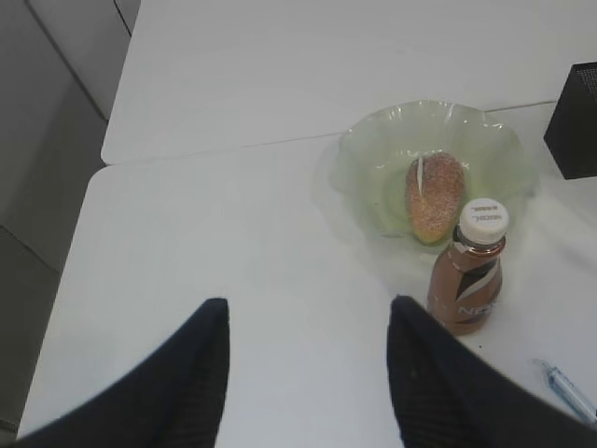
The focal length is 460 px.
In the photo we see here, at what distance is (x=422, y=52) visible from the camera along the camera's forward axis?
719 millimetres

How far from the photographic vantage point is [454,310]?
39.8 cm

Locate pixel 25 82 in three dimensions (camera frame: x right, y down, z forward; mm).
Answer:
(-625, -289, 1057)

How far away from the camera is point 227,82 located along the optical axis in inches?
29.21

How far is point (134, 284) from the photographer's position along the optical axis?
53.0cm

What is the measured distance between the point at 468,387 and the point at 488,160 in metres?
0.509

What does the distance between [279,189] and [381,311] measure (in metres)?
0.207

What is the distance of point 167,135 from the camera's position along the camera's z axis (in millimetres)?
683

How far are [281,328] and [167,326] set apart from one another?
0.124 metres

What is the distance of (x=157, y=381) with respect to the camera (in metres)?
0.079

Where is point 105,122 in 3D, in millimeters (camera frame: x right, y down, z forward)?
(-567, -253, 1354)

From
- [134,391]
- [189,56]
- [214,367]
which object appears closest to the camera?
[134,391]

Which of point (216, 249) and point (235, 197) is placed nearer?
point (216, 249)

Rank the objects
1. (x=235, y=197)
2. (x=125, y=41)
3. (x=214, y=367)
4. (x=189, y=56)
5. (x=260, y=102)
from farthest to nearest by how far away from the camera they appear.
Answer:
(x=125, y=41) > (x=189, y=56) > (x=260, y=102) > (x=235, y=197) > (x=214, y=367)

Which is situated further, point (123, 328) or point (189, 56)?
point (189, 56)

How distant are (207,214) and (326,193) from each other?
0.153 meters

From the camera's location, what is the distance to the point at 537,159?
561 mm

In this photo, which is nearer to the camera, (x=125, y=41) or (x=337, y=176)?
(x=337, y=176)

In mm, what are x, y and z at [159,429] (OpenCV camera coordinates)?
(-20, 31, 66)

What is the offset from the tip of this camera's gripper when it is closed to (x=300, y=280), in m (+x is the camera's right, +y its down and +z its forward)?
(-0.001, 0.047, 0.382)

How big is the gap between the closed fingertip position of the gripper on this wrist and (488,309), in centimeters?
32.3

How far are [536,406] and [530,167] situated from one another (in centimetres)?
47.4

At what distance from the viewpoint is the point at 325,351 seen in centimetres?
45.1

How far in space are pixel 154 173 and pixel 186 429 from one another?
593mm

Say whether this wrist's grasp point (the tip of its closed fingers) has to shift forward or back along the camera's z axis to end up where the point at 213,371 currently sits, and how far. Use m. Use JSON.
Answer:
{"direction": "back", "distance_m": 0.020}

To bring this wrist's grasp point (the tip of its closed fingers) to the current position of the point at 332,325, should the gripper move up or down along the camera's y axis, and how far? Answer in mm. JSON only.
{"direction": "down", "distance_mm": 86}

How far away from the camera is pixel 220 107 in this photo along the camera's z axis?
70.5 cm
